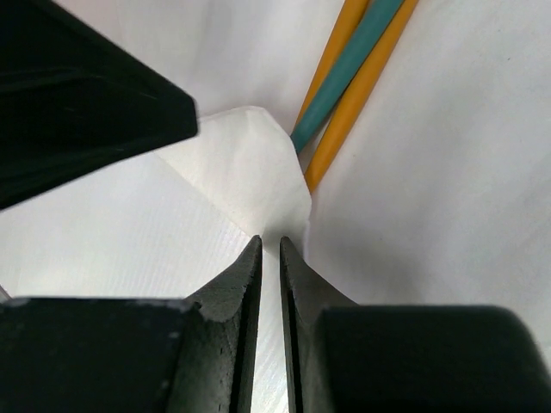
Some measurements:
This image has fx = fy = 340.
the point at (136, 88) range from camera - 92 millimetres.
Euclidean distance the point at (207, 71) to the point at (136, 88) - 77 millimetres.
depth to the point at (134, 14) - 178 millimetres.
